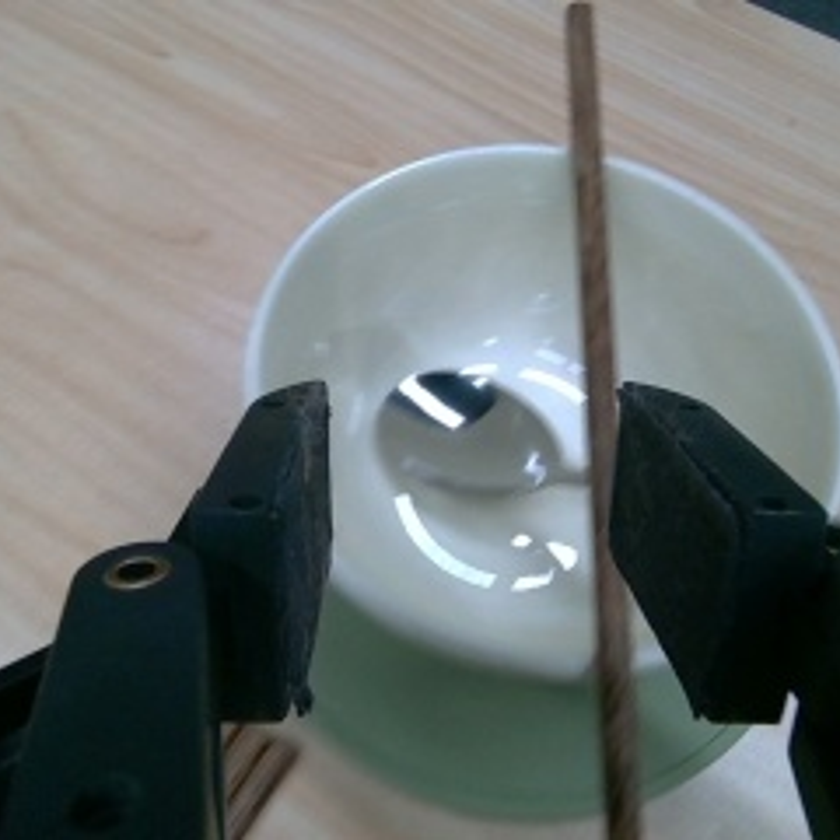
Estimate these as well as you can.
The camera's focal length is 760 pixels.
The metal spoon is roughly 4 centimetres across.
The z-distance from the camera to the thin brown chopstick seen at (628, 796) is 18 centimetres.
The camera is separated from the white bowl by 20 centimetres.
